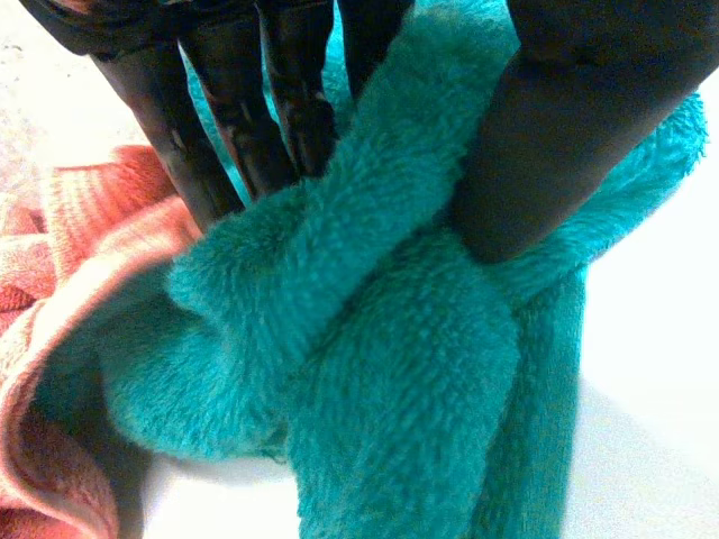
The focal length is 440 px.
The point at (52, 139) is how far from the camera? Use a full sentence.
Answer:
From the lens, the point at (52, 139) is about 43.5 cm away.
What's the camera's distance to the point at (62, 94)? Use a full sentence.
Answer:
The camera depth at the point at (62, 94) is 42.8 cm.
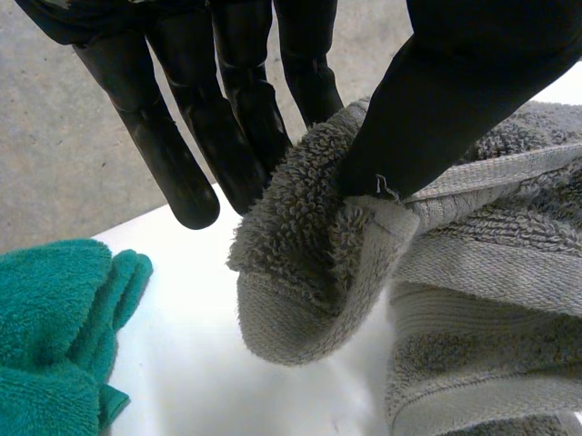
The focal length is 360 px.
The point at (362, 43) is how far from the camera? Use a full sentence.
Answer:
From the lens, the point at (362, 43) is about 72.6 cm away.
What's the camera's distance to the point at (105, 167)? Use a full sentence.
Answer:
The camera depth at the point at (105, 167) is 56.6 cm.
